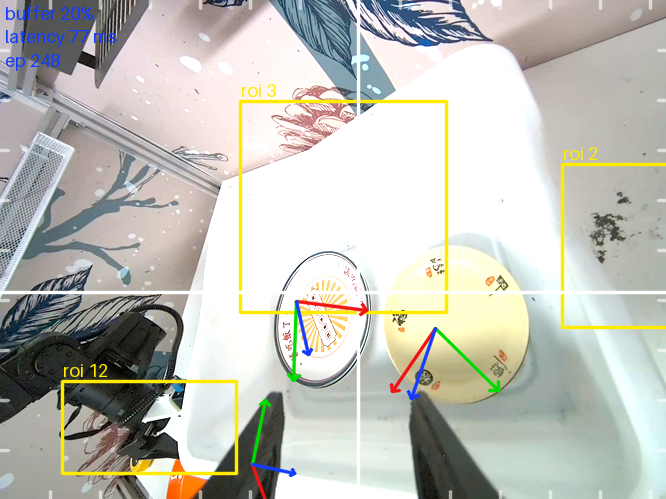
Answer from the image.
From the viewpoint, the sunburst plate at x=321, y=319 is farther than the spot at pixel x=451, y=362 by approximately 13.0 cm.
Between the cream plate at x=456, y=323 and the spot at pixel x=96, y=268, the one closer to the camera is the cream plate at x=456, y=323.
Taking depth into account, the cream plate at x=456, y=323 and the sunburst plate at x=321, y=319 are 19.2 cm apart.
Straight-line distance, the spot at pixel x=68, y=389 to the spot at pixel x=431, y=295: 49.9 cm.
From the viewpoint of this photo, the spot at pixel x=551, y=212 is 16.5 cm away.
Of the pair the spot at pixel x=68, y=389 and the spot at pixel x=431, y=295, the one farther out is the spot at pixel x=68, y=389.
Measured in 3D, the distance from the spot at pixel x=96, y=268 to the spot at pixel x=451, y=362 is 78.5 cm.
